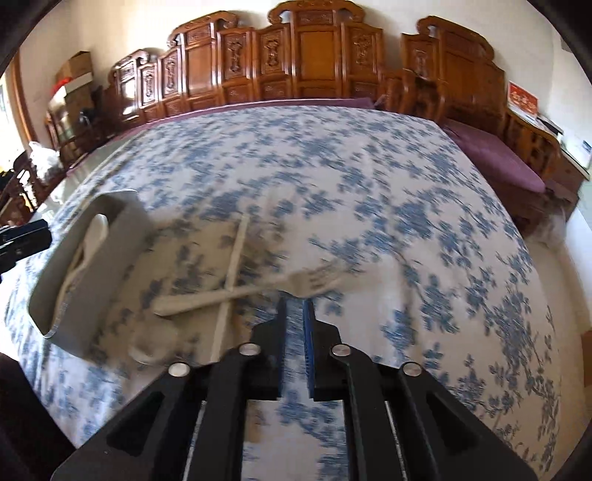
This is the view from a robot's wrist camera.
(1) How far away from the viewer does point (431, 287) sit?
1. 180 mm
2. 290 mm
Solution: 1
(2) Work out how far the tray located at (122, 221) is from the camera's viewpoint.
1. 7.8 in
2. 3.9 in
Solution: 1
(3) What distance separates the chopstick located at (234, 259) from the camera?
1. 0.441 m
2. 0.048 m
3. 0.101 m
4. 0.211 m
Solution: 4
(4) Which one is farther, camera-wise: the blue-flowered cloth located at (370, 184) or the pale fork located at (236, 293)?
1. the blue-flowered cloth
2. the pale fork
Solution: 1
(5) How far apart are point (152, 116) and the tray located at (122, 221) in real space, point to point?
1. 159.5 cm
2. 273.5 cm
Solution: 1
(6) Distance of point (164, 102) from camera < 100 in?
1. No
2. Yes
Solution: 2
